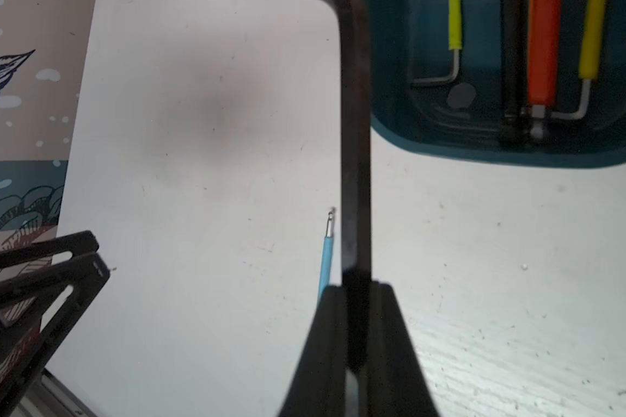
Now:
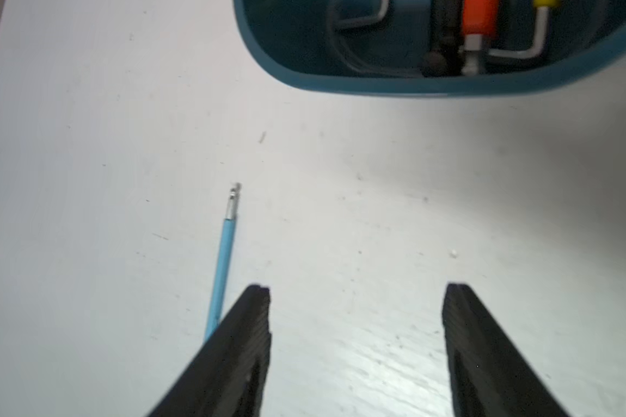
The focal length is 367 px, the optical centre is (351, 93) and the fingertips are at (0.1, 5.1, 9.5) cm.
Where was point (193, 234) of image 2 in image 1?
[295, 247]
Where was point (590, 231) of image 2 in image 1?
out of view
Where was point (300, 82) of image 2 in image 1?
[404, 146]
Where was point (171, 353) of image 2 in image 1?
[283, 344]
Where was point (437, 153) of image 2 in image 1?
[508, 191]
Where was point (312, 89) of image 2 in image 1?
[413, 151]
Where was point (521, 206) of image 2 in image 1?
[578, 233]
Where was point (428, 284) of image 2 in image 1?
[504, 290]
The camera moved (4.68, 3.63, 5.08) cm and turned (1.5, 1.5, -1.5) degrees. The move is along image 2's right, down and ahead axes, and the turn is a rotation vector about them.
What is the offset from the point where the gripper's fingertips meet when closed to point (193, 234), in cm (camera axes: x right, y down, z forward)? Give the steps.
In image 1: (295, 247)
Lens distortion: small
Corrected for the turn = (295, 247) rotated by (-1.5, -1.5, 1.5) degrees = (280, 257)
Disparity in x = 280 - 193 = 87 px
Pixels from centre = 280 - 351 = -71 px
Depth = (focal length * move right - pixels from centre * move ahead) / disparity = (367 * 4.68 - (-71) * 5.08) / 87 = (1717.56 - (-360.68)) / 87 = 2078.24 / 87 = 23.9 cm
Right of the camera ≈ -10.3 cm
Down from the camera ≈ 8.6 cm
From the fingertips = (right, down, depth) - fingertips = (-10.3, 8.6, 23.9) - (0.1, 5.1, 9.5) = (-10.4, 3.5, 14.4) cm
Between the fingers? no
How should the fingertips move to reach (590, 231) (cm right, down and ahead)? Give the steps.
In image 1: out of view, so can't triangulate
Depth ≈ 14.4 cm
Right of the camera ≈ 9.4 cm
Down from the camera ≈ 5.1 cm
From the fingertips = (right, down, depth) - fingertips = (9.4, 5.1, 14.4) - (0.1, 5.1, 9.5) = (9.3, 0.0, 4.9) cm
Between the fingers? no
